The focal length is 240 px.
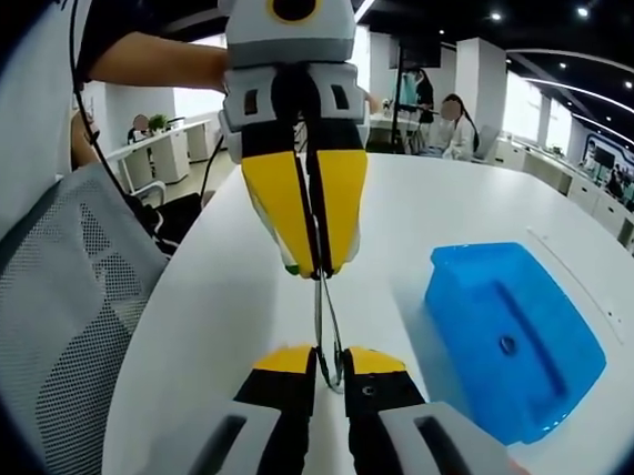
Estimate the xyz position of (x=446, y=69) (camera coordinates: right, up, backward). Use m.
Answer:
(2.360, 3.198, -3.054)

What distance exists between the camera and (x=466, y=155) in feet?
5.495

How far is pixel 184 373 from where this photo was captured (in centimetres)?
13.5

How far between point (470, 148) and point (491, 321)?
209.9cm

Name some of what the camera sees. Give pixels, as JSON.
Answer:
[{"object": "tweezers", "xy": [326, 326]}]

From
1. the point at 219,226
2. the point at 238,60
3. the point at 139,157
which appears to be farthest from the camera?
the point at 139,157

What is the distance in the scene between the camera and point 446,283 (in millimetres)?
156

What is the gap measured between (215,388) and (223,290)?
0.330 feet

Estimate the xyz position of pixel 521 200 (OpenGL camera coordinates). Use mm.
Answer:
(512, 99, -420)

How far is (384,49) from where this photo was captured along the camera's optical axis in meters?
3.019

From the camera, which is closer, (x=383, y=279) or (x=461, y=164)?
(x=383, y=279)

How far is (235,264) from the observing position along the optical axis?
0.799 feet

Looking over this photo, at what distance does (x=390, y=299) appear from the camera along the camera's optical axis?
200 millimetres

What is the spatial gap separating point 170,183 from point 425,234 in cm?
341.1

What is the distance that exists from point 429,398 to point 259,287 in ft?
0.568

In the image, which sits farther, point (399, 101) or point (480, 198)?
point (399, 101)

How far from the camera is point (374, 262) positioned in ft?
0.799

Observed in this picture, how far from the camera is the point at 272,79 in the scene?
0.110 meters
